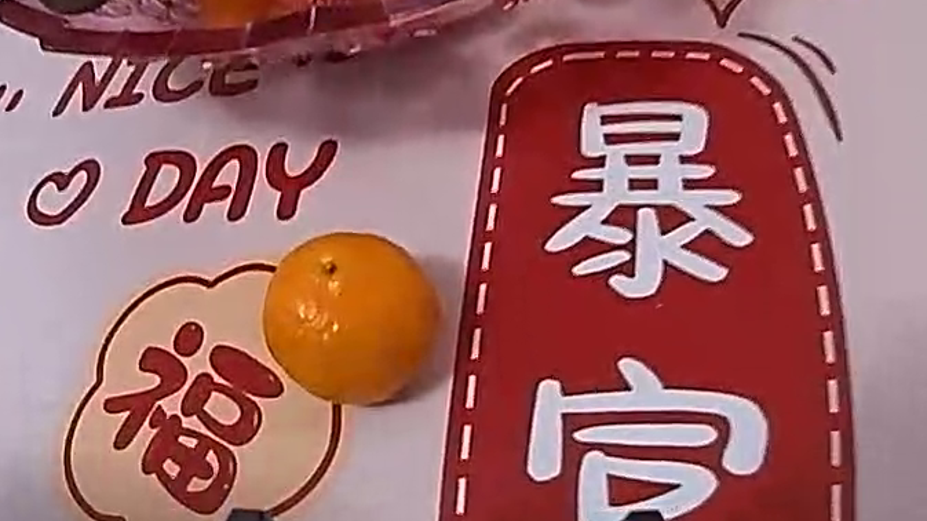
Prompt: How much distance separates the camera from the orange at column 354, row 316 (inches)? Round it. Number only.
Response: 7

